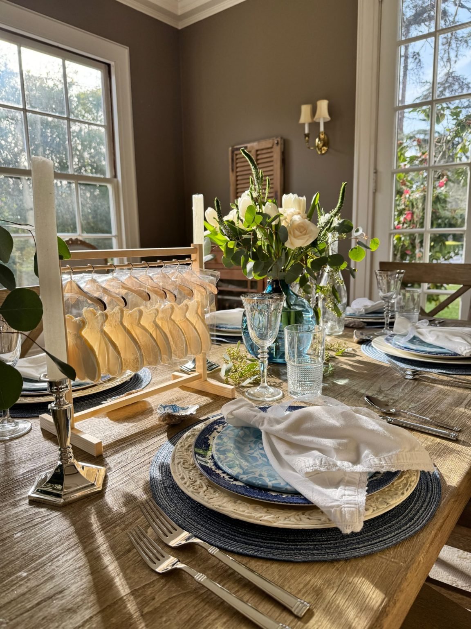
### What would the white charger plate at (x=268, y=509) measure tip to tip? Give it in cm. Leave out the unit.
27.8

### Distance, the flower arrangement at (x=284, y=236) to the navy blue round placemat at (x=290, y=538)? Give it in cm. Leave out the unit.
71.0

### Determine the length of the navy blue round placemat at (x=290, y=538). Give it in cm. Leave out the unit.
31.7

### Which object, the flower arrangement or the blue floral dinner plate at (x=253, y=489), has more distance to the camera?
flower arrangement

